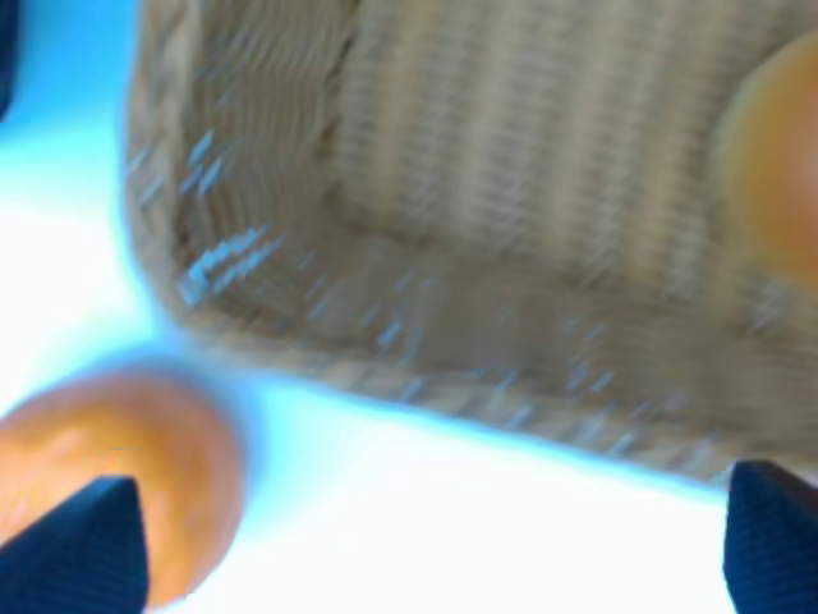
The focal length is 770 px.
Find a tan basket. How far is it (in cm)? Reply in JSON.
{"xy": [511, 230], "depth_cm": 22.5}
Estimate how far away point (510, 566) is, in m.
0.25
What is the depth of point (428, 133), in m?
0.22
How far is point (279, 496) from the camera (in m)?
0.25
